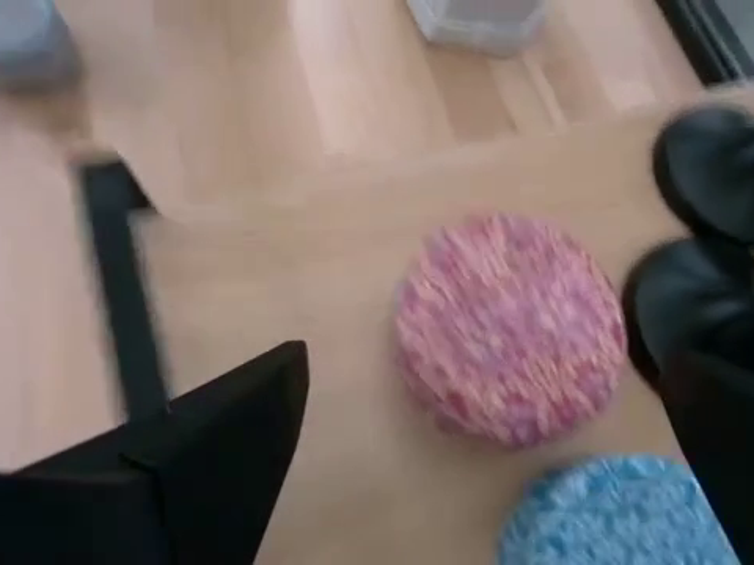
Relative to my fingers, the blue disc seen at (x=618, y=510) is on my right.
